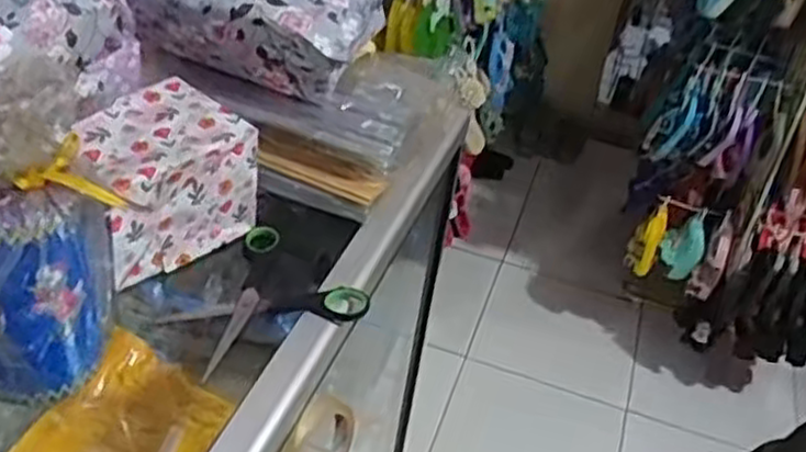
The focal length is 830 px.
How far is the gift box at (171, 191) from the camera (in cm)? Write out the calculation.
Opposite edges: (100, 183), (255, 127)
Actual span ≈ 12.6 cm
Span in pixels = √((255 - 100)² + (183 - 127)²) = 165 px
Distance = focal length × actual span / span in pixels = 830 × 12.6 / 165 = 63.4 cm
